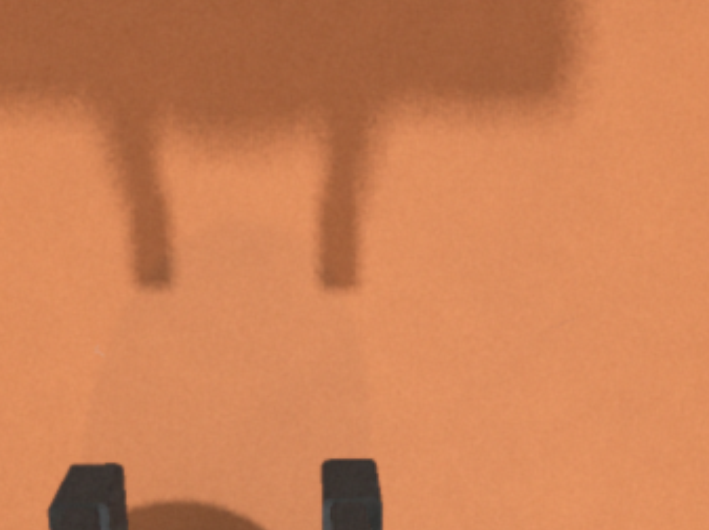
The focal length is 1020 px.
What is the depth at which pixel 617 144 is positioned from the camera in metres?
0.225

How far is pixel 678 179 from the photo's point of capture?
0.227 meters

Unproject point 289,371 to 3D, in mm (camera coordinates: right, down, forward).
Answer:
(-15, 25, 238)

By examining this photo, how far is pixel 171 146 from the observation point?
8.90 inches

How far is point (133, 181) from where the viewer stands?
228 mm

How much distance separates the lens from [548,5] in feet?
0.717

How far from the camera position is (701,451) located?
242 mm

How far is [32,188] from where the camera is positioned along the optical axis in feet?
0.749

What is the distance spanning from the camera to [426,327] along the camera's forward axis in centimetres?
23.6

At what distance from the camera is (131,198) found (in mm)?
229
